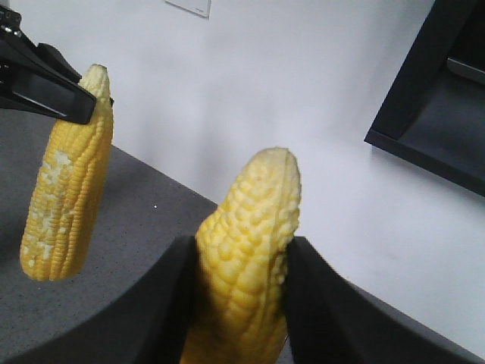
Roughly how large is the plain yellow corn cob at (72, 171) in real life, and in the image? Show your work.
Physical size ≈ 17.5 cm
Endpoints: (45, 279), (100, 66)
Apparent size = √((100 - 45)² + (279 - 66)²) = 220 px
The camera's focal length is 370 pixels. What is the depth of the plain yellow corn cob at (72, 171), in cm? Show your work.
Distance = focal length × physical size / apparent size = 370 × 17.5 / 220 = 29.4 cm
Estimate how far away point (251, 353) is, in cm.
10.6
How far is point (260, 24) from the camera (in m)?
0.551
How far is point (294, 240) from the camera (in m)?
0.111
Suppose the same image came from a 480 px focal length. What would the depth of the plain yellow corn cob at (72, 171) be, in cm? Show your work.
Distance = focal length × physical size / apparent size = 480 × 17.5 / 220 = 38.2 cm
